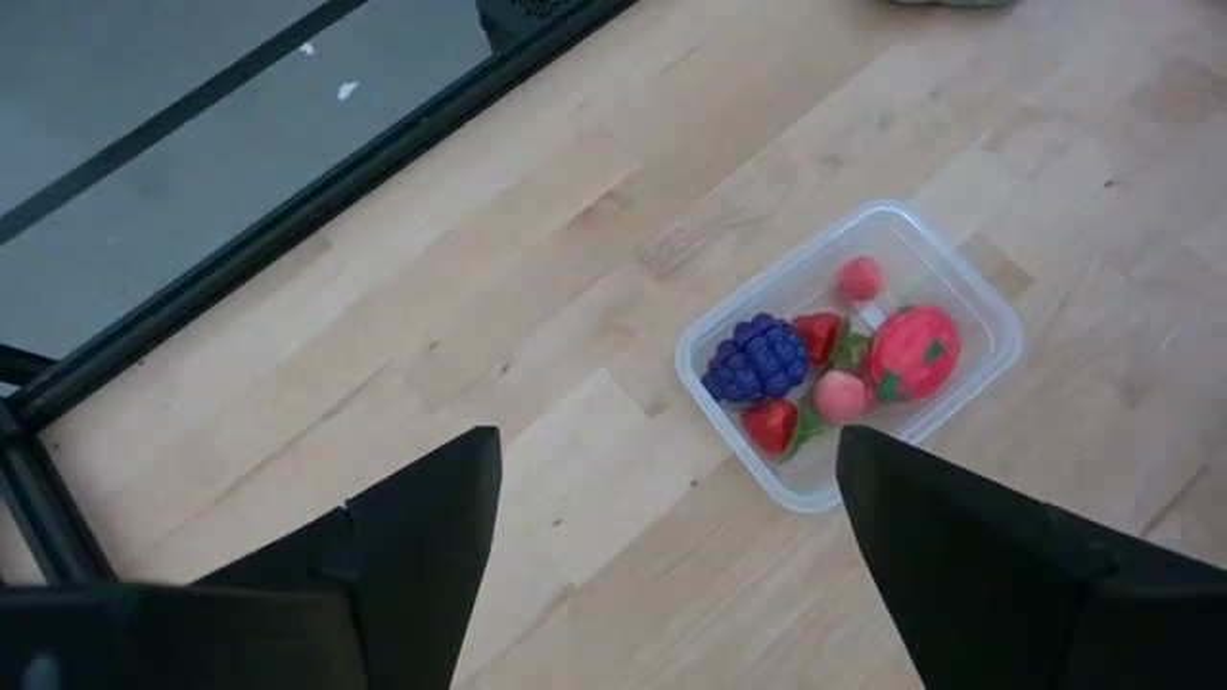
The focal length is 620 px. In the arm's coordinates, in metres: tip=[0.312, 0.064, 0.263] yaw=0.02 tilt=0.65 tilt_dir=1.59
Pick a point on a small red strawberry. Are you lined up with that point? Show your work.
Small red strawberry: pixel (777, 424)
Spot straight below the gripper: (639, 519)
Gap right in the image: about 0.080 m
Gap up in the image: about 0.052 m
Image right, in the arm's axes = (cos(yaw), sin(yaw)) = (cos(0.02), sin(0.02)) = (1.000, 0.020)
Image up, in the arm's axes = (-sin(yaw), cos(yaw)) = (-0.020, 1.000)
Move = gap right * image right + gap up * image up = 0.080 * (1.000, 0.020) + 0.052 * (-0.020, 1.000) = (0.079, 0.054) m
New position = tip + move = (0.312, 0.064) + (0.079, 0.054) = (0.391, 0.118) m
Distance to move = sqrt(0.079^2 + 0.054^2) = 0.096 m
Lined up (within 0.02 m)? 0.096 >= 0.02, so no
